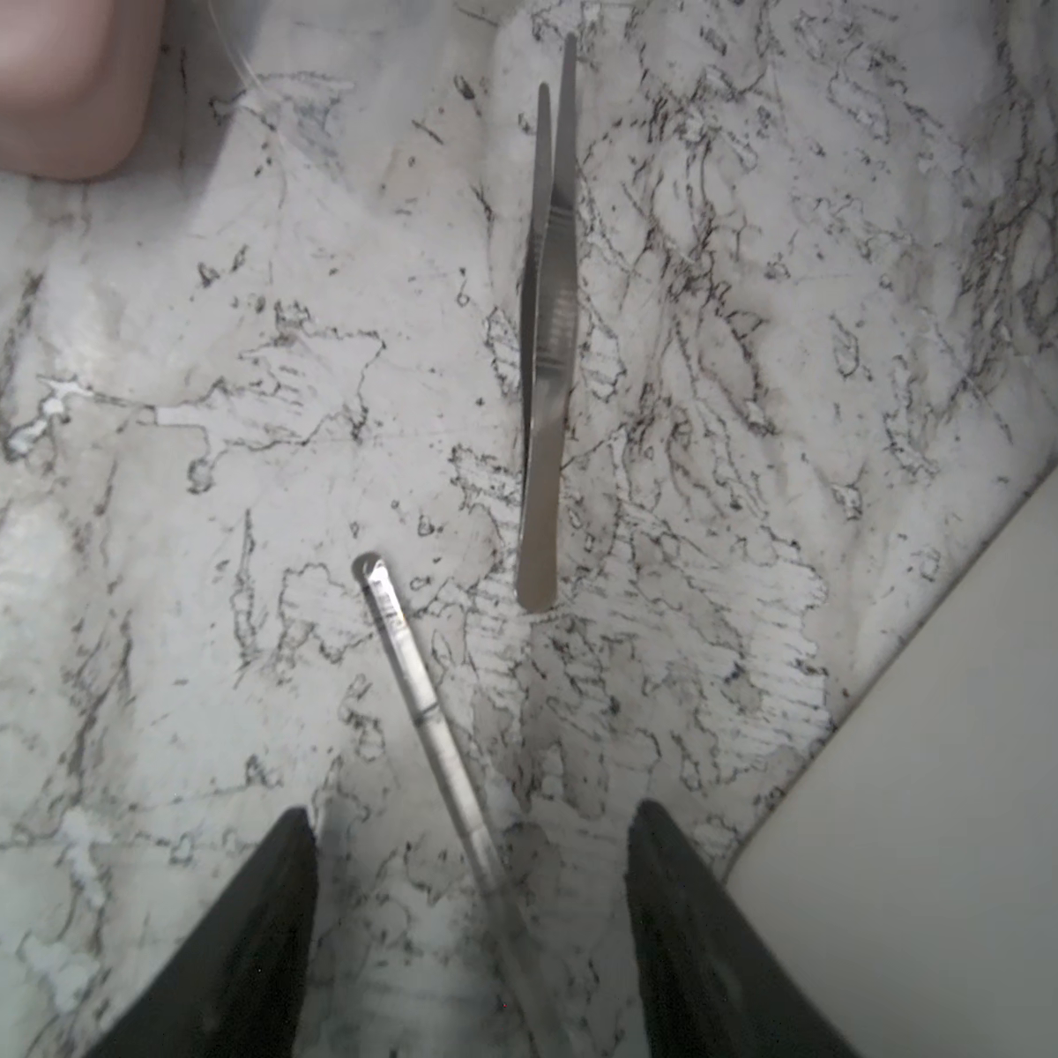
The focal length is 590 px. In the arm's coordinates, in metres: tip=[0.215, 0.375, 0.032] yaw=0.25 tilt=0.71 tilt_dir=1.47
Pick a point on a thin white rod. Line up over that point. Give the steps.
Thin white rod: at (428, 724)
Where the gripper would land: (426, 810)
Error right in the image ≈ 0.000 m
Error up in the image ≈ 0.016 m
Image right, in the arm's axes = (cos(yaw), sin(yaw)) = (cos(0.25), sin(0.25)) = (0.969, 0.247)
Image up, in the arm's axes = (-sin(yaw), cos(yaw)) = (-0.247, 0.969)
Move = error right * image right + error up * image up = 0.000 * (0.969, 0.247) + 0.016 * (-0.247, 0.969) = (-0.004, 0.016) m
New position = tip + move = (0.215, 0.375) + (-0.004, 0.016) = (0.211, 0.391) m
Length of the move = sqrt((-0.004)^2 + 0.016^2) = 0.016 m
Lined up before the move (within 0.02 m)? 0.016 < 0.02, so yes
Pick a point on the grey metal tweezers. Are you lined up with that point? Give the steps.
Grey metal tweezers: at (543, 367)
Where the gripper would land: (426, 810)
Error right in the image ≈ 0.025 m
Error up in the image ≈ 0.086 m
Image right, in the arm's axes = (cos(yaw), sin(yaw)) = (cos(0.25), sin(0.25)) = (0.969, 0.247)
Image up, in the arm's axes = (-sin(yaw), cos(yaw)) = (-0.247, 0.969)
Move = error right * image right + error up * image up = 0.025 * (0.969, 0.247) + 0.086 * (-0.247, 0.969) = (0.003, 0.090) m
New position = tip + move = (0.215, 0.375) + (0.003, 0.090) = (0.218, 0.465) m
Length of the move = sqrt(0.003^2 + 0.090^2) = 0.090 m
Lined up (within 0.02 m)? 0.090 >= 0.02, so no
